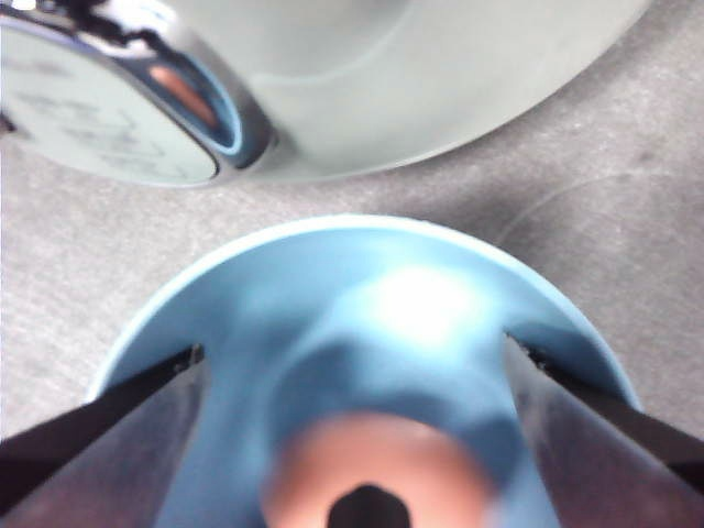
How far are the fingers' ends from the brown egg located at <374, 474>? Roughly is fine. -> About 0.03 m.
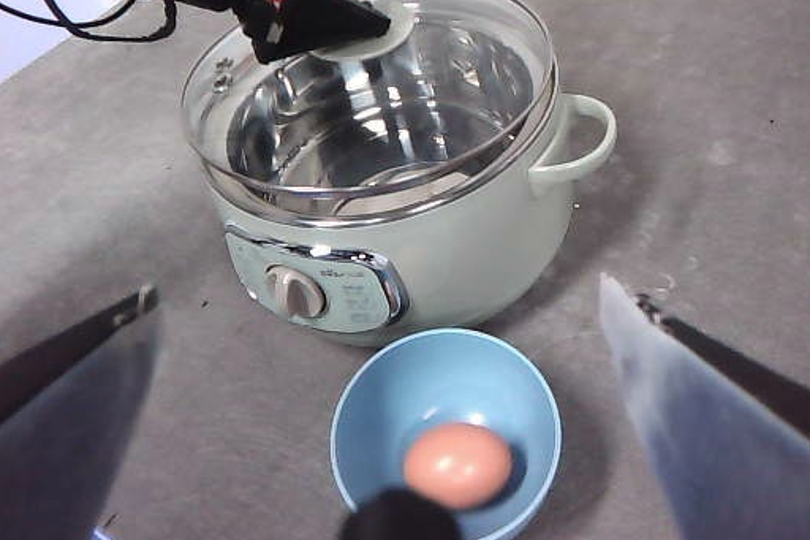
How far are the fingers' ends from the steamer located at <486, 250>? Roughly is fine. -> About 0.28 m.
